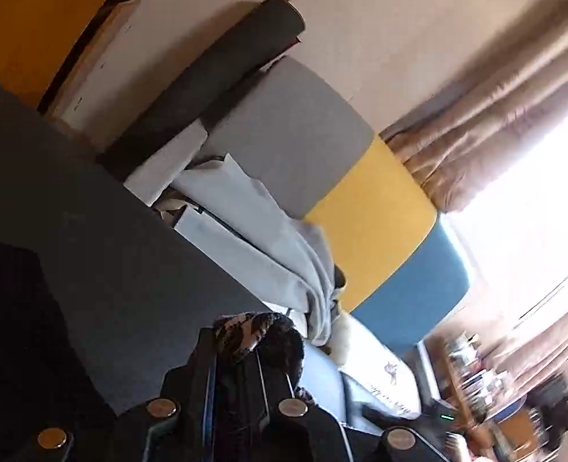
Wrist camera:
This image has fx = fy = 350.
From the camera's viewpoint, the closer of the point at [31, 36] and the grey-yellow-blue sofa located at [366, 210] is the point at [31, 36].
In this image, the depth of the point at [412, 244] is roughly 1152 millimetres.
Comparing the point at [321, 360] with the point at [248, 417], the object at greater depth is the point at [321, 360].
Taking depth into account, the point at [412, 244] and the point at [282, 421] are 1165 millimetres apart.
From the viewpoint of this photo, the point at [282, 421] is 73 millimetres away.
